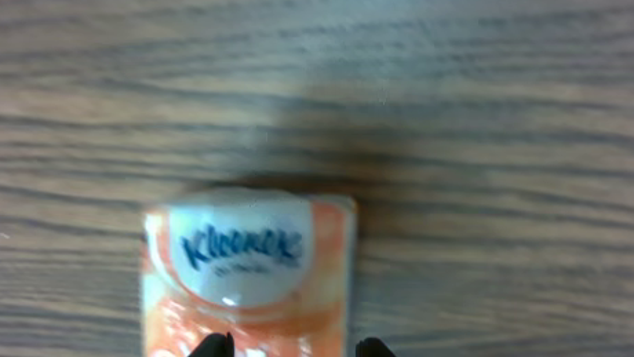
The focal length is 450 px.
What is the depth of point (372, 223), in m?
0.13
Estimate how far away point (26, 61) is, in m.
0.13
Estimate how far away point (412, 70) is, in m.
0.12
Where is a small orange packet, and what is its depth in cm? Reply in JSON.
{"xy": [248, 254], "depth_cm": 10.4}
